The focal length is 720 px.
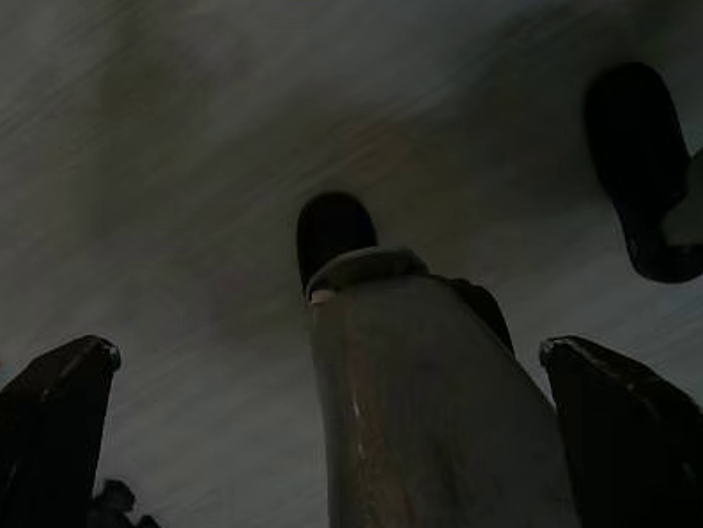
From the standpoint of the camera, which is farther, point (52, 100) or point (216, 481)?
point (216, 481)

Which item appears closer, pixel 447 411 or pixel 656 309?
pixel 447 411

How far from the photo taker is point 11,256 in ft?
2.055

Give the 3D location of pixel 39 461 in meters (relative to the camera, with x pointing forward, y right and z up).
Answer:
(0.076, -0.034, -0.022)

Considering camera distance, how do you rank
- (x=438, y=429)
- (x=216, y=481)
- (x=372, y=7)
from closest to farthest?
(x=438, y=429) → (x=372, y=7) → (x=216, y=481)

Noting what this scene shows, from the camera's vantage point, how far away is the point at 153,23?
1.939 feet

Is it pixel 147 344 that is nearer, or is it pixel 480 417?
pixel 480 417

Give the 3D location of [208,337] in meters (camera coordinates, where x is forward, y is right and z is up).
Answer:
(0.654, -0.132, -0.067)

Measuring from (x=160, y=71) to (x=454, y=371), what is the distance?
492mm

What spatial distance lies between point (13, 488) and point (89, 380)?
0.026 metres

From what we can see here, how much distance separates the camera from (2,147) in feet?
1.980

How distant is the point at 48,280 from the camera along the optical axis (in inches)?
25.02

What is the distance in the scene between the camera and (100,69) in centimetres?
59.6

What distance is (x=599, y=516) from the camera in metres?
0.098

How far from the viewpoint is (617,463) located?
9.3cm

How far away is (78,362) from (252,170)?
1.755 ft

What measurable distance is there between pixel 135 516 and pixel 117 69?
44.7 cm

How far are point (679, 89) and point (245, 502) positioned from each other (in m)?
0.536

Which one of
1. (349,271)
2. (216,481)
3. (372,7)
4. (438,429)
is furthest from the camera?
(216,481)

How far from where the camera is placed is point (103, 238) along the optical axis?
24.64 inches

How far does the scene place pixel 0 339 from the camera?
2.142ft

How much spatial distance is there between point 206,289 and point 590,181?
346 millimetres

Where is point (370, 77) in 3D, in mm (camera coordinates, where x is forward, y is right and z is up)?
(606, 15, 155)
